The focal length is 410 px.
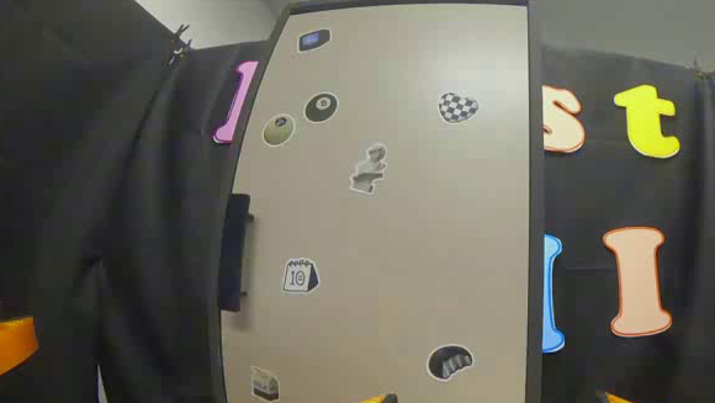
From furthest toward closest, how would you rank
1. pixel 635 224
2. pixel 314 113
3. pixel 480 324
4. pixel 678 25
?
pixel 678 25, pixel 635 224, pixel 314 113, pixel 480 324

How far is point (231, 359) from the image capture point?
0.442 m

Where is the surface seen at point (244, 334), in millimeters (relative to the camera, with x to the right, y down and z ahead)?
(-147, 171, 444)

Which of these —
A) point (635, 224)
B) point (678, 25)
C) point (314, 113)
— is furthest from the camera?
point (678, 25)

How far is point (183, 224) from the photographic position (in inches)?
42.60

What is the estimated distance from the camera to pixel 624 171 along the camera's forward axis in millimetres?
849

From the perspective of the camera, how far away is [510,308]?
35.8 cm

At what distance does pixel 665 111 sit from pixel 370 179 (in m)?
0.971

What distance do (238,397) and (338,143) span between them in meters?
0.372

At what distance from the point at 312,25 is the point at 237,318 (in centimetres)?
46.8

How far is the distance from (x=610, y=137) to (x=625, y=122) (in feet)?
0.254

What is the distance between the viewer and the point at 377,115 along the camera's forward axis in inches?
18.39

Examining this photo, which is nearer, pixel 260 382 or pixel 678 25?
pixel 260 382

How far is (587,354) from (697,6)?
2745 millimetres

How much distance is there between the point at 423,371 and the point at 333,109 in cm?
36.2

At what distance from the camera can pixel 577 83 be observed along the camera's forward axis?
970mm

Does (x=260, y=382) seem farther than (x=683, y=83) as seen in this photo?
No

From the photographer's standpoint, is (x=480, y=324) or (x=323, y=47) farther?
(x=323, y=47)

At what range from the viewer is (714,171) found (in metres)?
0.706

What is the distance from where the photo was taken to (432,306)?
0.386 m

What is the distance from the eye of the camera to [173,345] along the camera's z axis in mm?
996

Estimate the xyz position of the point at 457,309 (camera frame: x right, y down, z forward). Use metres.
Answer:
(0.098, 0.125, 0.376)

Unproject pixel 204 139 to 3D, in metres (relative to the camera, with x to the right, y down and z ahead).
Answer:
(-0.489, -0.216, 1.153)
